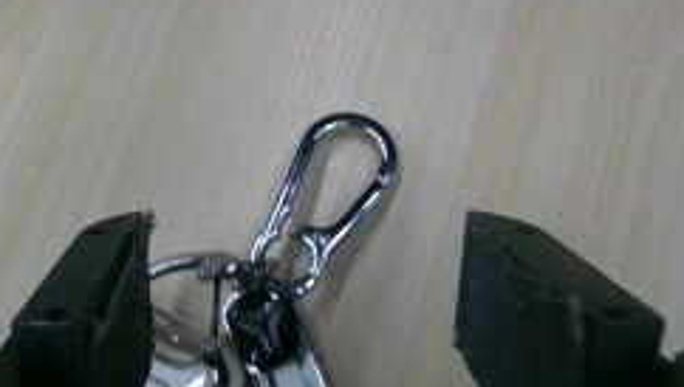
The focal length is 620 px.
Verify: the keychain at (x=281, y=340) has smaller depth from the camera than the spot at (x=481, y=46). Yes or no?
yes
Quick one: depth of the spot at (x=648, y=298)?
Somewhere near 12.9 cm.
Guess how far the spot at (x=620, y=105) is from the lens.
Roughly 14.0 cm from the viewpoint.
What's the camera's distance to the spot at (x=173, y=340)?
Depth: 12.1 cm.
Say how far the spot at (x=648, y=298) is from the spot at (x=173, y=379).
Roughly 9.5 cm.
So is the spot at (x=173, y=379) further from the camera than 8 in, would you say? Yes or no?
no
